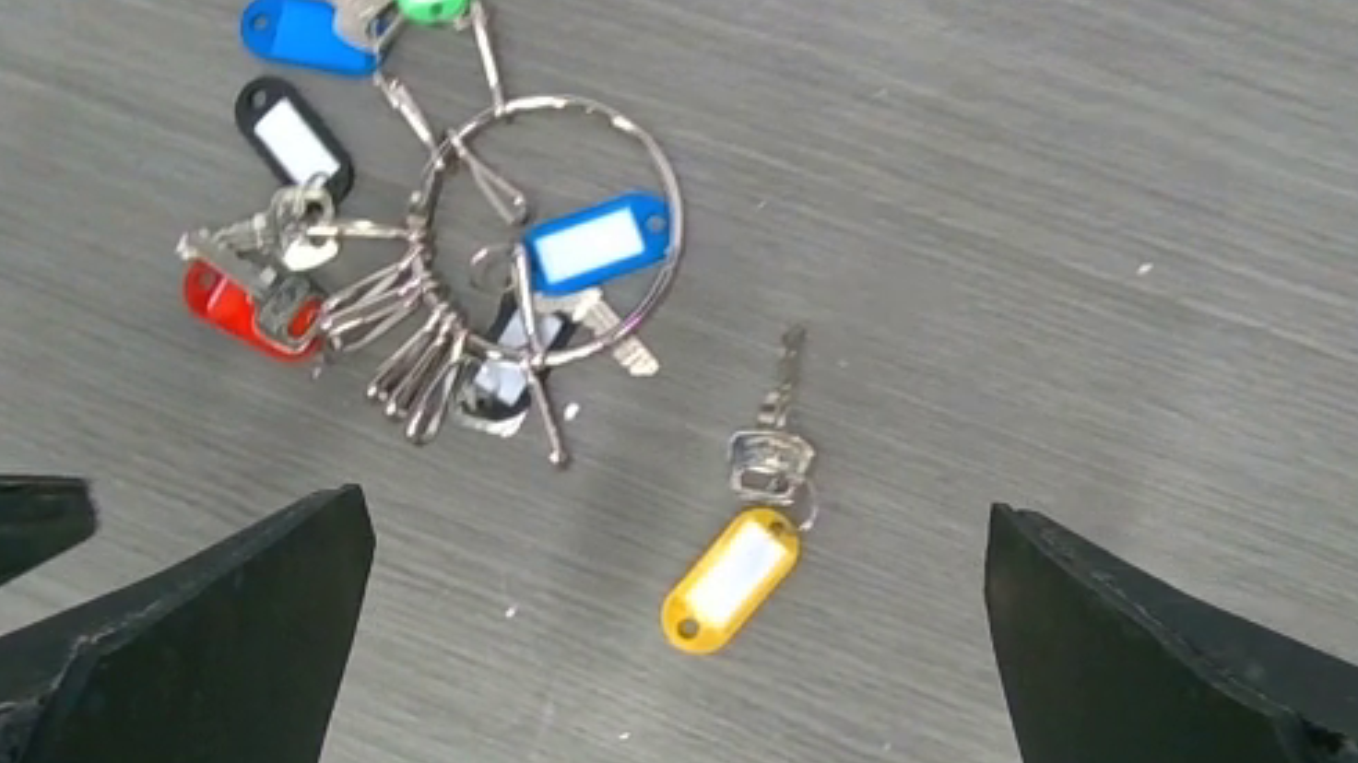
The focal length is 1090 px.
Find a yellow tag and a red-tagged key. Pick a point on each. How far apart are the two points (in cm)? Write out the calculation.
Yellow tag: at (737, 573), depth ≈ 31.1 cm
Red-tagged key: at (277, 324), depth ≈ 33.0 cm
Difference across the image ≈ 15.7 cm
Depth difference = 33.0 - 31.1 = 1.9 cm
Straight-line distance = sqrt(difference across the image^2 + depth difference^2) = sqrt(15.7^2 + 1.9^2) = 15.8 cm
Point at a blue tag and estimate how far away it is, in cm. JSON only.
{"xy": [289, 26], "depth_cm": 33.7}
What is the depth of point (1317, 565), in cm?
30.3
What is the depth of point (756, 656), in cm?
31.4
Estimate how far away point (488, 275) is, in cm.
32.9
